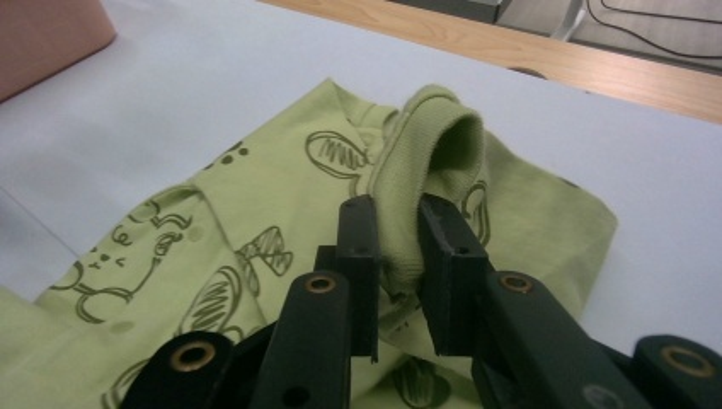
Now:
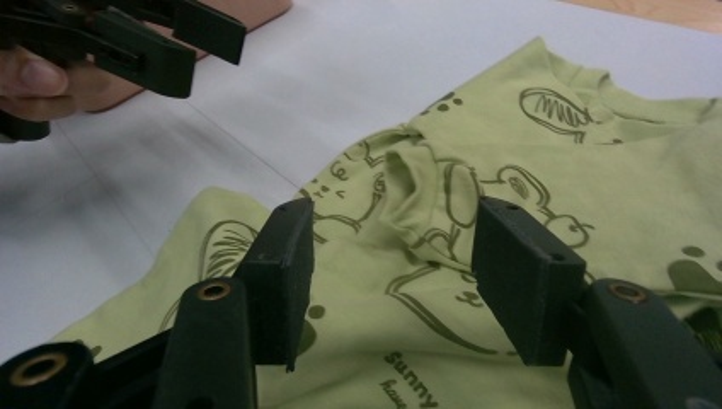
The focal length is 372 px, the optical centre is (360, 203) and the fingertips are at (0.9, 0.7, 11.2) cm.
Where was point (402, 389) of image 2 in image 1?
out of view
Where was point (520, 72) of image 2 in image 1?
[310, 115]
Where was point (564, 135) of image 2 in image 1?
[342, 179]
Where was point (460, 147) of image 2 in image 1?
[240, 201]
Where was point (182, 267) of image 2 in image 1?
out of view
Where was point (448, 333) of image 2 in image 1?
out of view
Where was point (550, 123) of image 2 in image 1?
[331, 168]
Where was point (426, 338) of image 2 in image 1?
out of view
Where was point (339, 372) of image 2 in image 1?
out of view
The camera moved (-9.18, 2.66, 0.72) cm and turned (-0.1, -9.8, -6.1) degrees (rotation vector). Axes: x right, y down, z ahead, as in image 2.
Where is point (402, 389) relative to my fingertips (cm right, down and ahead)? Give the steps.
Same point in image 1: out of view, so can't triangulate
Depth ≈ 14.2 cm
Right of the camera = (x - centre x) · depth / focal length = (402 - 360) · 14.2 / 372 = 1.6 cm
Down from the camera = (y - centre y) · depth / focal length = (389 - 203) · 14.2 / 372 = 7.1 cm
From the fingertips = (right, down, depth) - fingertips = (1.6, 7.1, 14.2) - (0.9, 0.7, 11.2) = (0.7, 6.4, 3.0) cm
Is that point where the fingertips would close? no
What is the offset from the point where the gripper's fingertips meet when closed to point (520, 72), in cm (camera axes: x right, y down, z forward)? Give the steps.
Same point in image 1: (310, 115)
Lens distortion: small
Corrected for the turn = (310, 115) rotated by (0.1, 9.8, 6.1) degrees = (383, 113)
Parallax in x = 383 - 520 = -137 px
Pixels from centre = 383 - 360 = 23 px
Depth = (focal length · move right - pixels from centre · move ahead) / parallax = (372 · (-9.18) - 23 · 0.72) / (-137) = (-3414.96 - 16.56) / (-137) = -3431.52 / (-137) = 25.0 cm
Right of the camera = (x - centre x) · depth / focal length = (520 - 360) · 25.0 / 372 = 10.8 cm
Down from the camera = (y - centre y) · depth / focal length = (72 - 203) · 25.0 / 372 = -8.8 cm
From the fingertips = (right, down, depth) - fingertips = (10.8, -8.8, 25.0) - (0.9, 0.7, 11.2) = (9.9, -9.5, 13.8) cm
Is that point where the fingertips would close? no
